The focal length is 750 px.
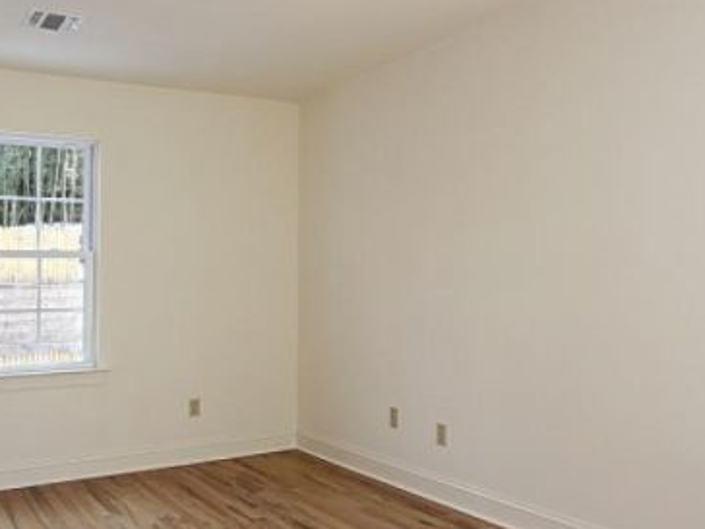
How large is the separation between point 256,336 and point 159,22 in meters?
2.39

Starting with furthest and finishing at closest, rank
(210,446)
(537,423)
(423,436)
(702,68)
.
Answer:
(210,446)
(423,436)
(537,423)
(702,68)

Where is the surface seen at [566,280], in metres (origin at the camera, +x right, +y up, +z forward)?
(0.97, -0.07, 3.52)

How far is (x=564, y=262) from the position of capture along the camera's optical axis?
353cm

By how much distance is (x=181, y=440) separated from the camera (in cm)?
499

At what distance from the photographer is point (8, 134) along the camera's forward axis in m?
4.46

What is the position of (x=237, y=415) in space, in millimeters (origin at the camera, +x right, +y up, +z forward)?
(-825, -1079, 5242)

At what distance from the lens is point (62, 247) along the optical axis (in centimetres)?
470

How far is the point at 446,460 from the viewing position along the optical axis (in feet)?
13.6

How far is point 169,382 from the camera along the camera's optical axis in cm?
497

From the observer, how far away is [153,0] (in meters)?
3.45

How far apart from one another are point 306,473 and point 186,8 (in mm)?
2885

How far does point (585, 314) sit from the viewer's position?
343 centimetres

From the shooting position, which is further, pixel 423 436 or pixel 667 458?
pixel 423 436

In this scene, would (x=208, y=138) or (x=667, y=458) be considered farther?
(x=208, y=138)

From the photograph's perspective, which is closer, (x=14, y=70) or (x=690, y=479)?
(x=690, y=479)

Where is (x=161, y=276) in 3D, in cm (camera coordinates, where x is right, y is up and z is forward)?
(-129, -8, 495)

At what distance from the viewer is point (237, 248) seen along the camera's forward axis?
5267 mm

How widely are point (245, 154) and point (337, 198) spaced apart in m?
0.78

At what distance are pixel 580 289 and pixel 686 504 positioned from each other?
38.5 inches

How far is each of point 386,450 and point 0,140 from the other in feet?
10.0

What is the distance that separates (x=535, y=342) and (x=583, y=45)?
1372 millimetres

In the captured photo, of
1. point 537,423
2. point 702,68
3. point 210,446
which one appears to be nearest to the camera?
point 702,68
